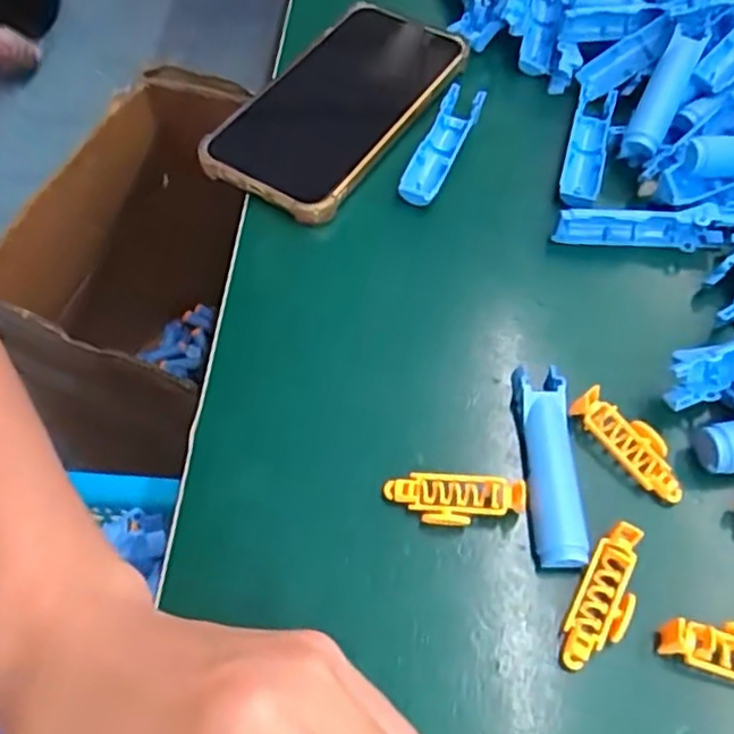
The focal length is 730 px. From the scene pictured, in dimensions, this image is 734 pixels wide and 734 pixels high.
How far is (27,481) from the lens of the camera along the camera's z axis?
250 mm

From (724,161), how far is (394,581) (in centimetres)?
23.8

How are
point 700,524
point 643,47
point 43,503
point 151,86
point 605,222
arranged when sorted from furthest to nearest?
point 151,86
point 643,47
point 605,222
point 700,524
point 43,503

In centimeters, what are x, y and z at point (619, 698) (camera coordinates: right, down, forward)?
(8.0, 10.4, 23.8)

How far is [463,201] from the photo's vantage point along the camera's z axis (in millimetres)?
363

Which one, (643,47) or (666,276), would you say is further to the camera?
(643,47)

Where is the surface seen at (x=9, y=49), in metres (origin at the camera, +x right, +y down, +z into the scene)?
(-0.714, -0.635, 1.431)

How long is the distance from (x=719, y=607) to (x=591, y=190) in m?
0.191

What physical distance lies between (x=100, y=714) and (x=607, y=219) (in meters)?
0.271

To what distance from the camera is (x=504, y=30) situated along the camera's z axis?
402 mm

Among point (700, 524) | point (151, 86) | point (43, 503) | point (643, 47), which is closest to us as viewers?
point (43, 503)

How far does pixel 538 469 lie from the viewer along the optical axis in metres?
0.267

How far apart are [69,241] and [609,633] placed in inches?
28.99

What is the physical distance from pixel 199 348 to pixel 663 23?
880 millimetres

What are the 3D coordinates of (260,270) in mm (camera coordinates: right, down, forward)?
(-49, -44, 332)

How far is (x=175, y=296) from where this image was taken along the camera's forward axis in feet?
3.652

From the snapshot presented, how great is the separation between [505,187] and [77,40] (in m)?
1.668

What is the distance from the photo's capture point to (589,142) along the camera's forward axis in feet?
1.201

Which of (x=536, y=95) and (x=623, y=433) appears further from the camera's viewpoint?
(x=536, y=95)

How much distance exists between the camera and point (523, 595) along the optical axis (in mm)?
253

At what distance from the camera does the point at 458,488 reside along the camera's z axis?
0.264 metres

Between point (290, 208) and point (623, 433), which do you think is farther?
point (290, 208)

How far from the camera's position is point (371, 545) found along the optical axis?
262mm
